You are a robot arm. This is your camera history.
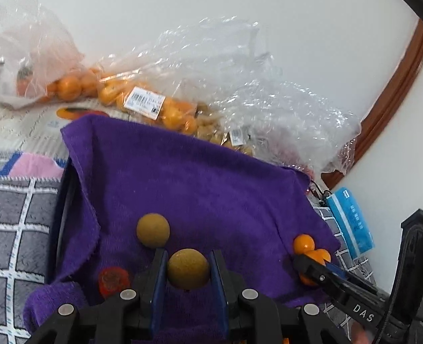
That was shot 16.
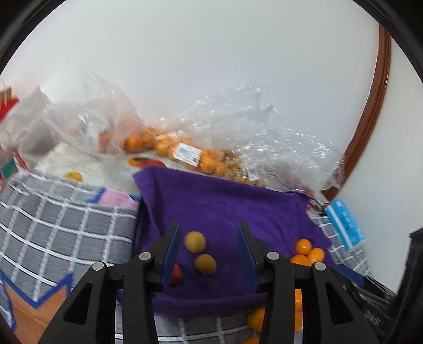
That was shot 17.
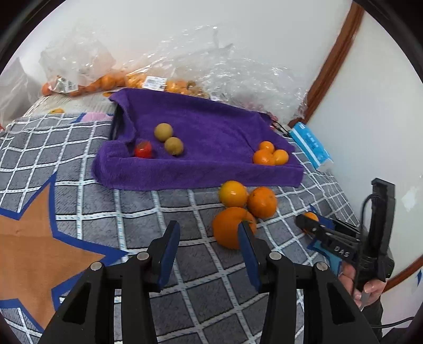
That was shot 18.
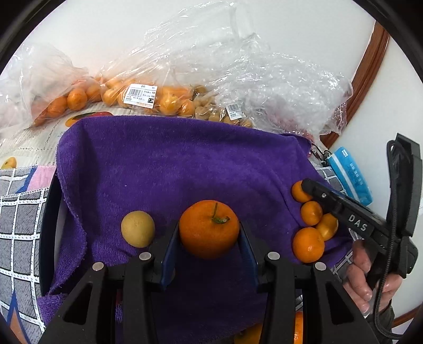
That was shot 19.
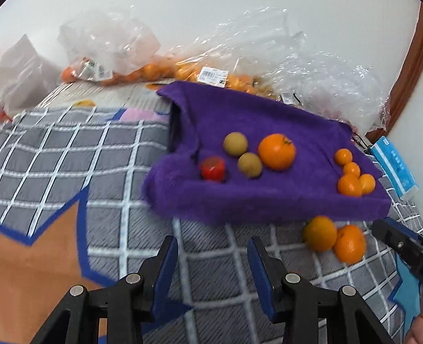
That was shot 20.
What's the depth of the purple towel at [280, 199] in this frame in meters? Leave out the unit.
0.152
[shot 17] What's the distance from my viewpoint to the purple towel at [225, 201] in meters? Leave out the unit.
0.298
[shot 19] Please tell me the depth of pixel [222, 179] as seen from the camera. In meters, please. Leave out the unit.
0.186
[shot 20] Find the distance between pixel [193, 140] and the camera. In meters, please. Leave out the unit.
0.203
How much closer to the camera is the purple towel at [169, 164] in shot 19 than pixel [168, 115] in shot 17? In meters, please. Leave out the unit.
0.195
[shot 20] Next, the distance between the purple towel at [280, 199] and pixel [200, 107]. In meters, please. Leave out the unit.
0.184
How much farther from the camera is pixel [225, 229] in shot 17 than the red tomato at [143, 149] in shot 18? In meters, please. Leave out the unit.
0.075
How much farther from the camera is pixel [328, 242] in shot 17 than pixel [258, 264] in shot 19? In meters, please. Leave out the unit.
0.169
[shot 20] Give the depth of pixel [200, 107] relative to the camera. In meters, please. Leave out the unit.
0.275
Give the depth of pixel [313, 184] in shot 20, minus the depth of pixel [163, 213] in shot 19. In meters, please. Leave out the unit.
0.087
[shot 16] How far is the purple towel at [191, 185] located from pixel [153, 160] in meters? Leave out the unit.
0.052
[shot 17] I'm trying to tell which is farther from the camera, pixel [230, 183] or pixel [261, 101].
pixel [261, 101]
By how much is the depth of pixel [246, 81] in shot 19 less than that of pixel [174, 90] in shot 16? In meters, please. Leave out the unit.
0.068
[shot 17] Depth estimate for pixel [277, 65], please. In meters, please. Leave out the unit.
0.324
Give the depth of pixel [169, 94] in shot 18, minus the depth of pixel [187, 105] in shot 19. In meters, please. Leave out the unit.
0.041
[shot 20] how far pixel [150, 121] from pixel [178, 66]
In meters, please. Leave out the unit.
0.197
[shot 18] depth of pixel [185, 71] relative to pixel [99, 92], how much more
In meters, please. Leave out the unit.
0.079
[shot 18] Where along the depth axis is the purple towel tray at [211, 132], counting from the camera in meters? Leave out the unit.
0.293
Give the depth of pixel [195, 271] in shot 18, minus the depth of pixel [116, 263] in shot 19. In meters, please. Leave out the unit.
0.032
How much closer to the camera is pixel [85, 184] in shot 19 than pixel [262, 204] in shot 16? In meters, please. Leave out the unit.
0.169
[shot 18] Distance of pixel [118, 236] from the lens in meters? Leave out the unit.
0.121
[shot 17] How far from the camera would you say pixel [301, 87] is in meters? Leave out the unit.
0.363
